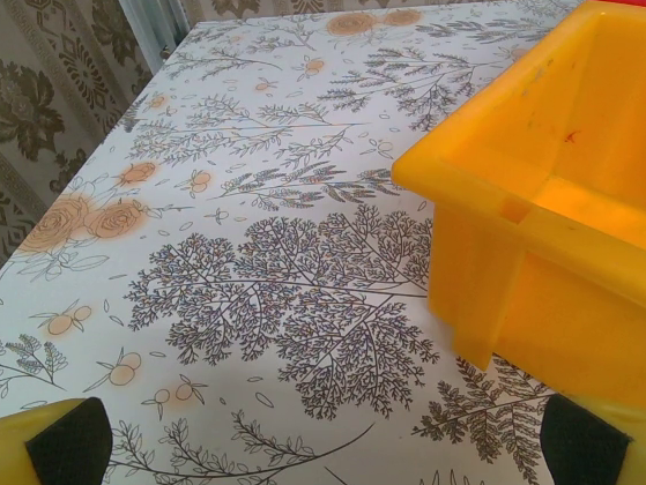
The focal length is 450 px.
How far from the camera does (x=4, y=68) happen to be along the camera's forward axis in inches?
12.03

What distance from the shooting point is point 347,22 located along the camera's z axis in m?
0.368

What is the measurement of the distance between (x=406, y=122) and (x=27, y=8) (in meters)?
0.283

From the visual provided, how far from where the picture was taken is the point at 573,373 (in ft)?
0.452

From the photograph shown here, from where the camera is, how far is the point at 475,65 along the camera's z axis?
0.978ft

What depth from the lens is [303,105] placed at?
0.297m

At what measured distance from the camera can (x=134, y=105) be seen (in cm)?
33.3

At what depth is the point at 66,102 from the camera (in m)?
0.358

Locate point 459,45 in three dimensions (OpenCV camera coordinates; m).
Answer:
(0.095, -0.138, 0.318)

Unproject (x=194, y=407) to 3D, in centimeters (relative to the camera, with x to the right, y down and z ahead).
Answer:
(-4.9, 6.3, 17.0)

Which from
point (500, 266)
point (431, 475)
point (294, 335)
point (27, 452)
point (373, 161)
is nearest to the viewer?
point (27, 452)

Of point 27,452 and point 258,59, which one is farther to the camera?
point 258,59

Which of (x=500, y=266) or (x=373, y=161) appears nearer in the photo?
(x=500, y=266)

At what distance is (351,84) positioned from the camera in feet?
1.001

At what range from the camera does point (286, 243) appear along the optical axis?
21.9cm

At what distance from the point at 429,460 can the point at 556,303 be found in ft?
0.221

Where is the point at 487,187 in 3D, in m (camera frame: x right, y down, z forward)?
(0.041, -0.014, 0.114)

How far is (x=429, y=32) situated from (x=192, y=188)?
213mm

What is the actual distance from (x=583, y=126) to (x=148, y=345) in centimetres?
20.9

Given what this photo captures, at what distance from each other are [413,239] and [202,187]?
0.407 ft

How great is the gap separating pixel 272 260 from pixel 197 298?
3.9 centimetres

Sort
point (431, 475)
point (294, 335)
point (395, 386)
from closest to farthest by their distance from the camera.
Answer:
point (431, 475), point (395, 386), point (294, 335)
